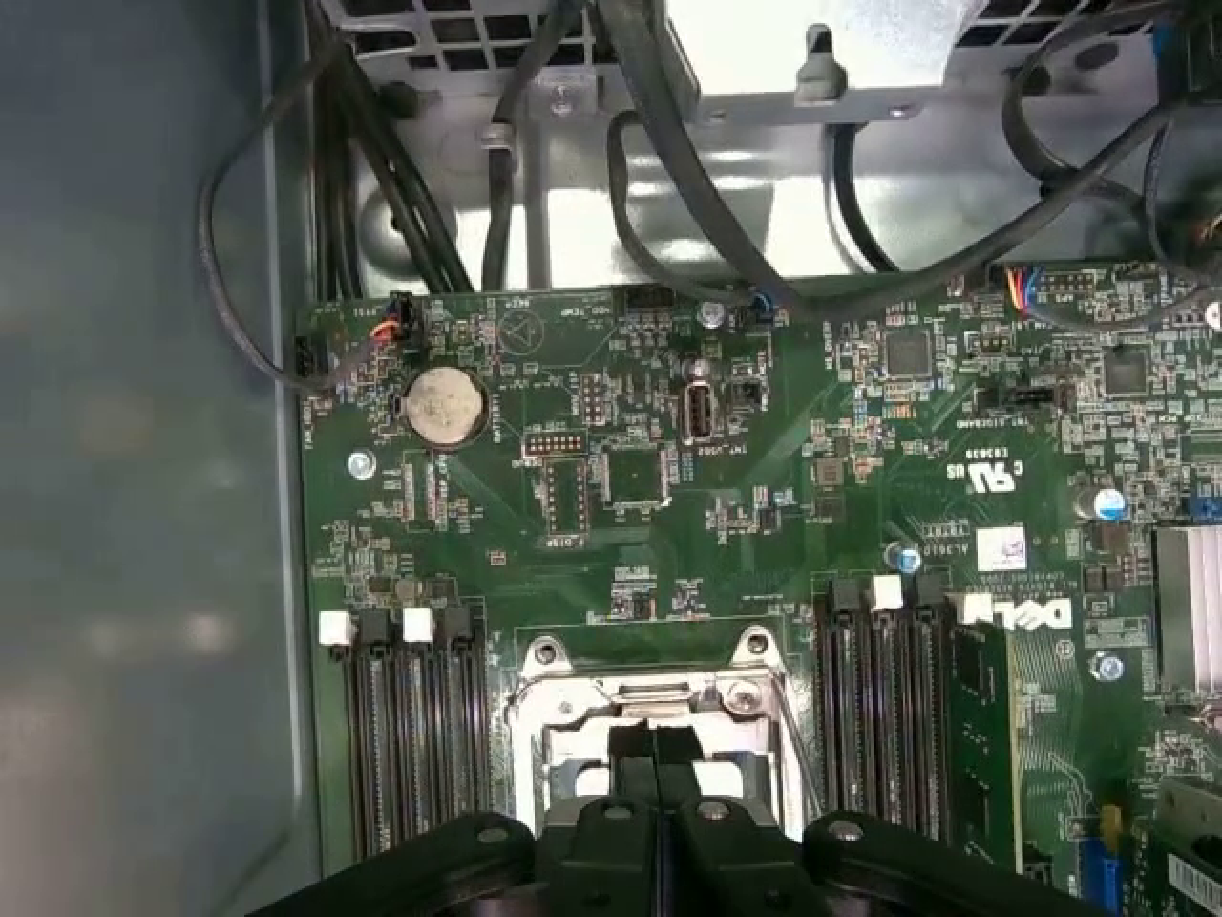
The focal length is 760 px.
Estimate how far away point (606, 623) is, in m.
0.20
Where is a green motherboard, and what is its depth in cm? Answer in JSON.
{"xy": [604, 486], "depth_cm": 20.3}
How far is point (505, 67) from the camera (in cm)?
20.8
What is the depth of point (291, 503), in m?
0.20
